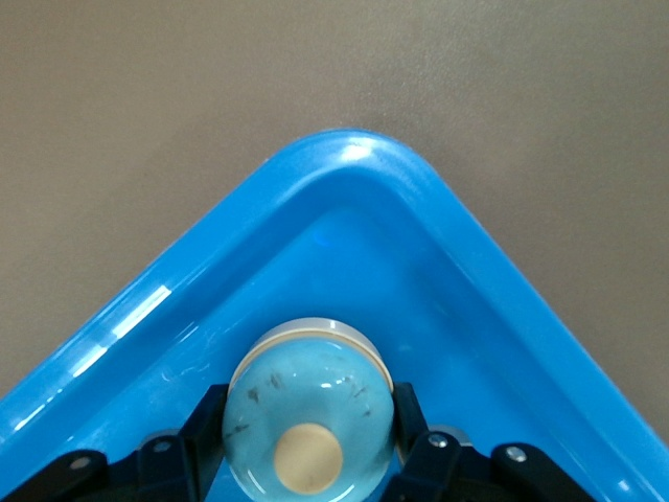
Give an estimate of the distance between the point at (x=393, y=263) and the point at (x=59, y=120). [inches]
5.8 in
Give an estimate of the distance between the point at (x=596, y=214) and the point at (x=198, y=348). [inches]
6.7 in
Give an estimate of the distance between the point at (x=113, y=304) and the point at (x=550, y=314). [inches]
5.6 in
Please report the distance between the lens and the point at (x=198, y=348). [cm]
16.3 cm
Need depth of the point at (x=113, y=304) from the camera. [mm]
127 mm
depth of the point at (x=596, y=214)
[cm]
16.4 cm
